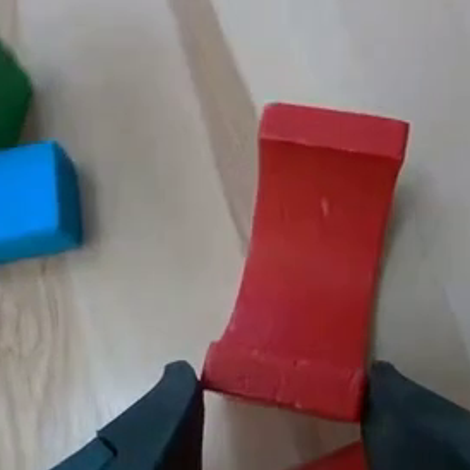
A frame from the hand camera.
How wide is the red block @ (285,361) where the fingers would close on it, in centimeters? Around 2.8 cm, I'd say.
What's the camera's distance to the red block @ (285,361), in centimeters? Depth: 10.9 cm.
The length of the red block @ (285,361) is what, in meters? Estimated 0.060 m.
